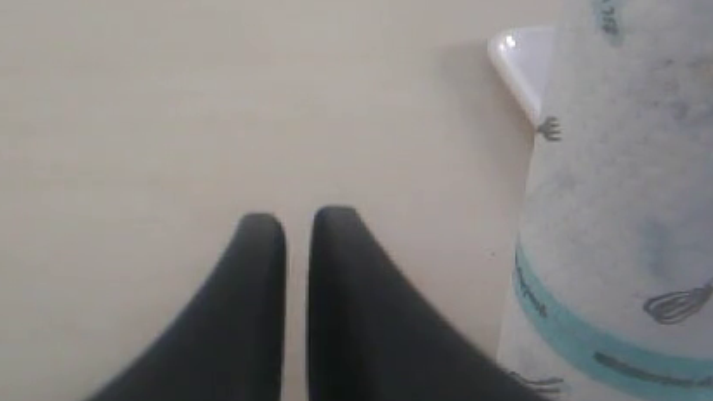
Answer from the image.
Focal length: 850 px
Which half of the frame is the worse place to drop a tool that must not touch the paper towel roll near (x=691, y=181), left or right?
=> right
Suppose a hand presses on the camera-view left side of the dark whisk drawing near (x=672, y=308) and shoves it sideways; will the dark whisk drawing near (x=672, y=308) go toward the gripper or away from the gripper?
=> away from the gripper
